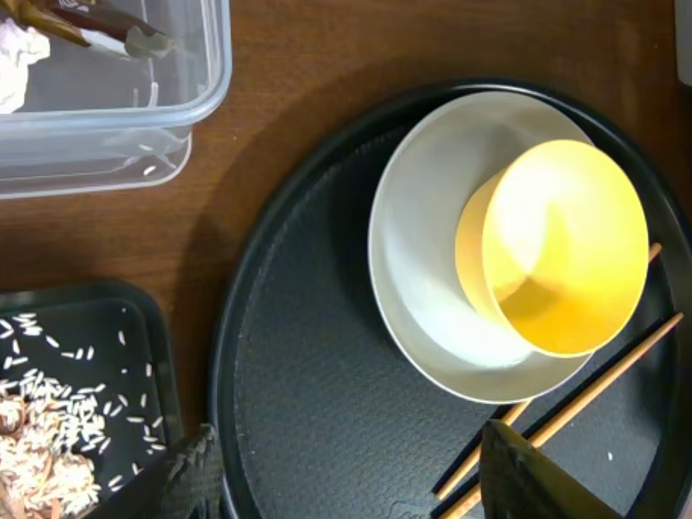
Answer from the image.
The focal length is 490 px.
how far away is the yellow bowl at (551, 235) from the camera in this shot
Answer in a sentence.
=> From the viewpoint of this photo, the yellow bowl at (551, 235) is 32.5cm away.
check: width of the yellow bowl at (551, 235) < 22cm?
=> Yep.
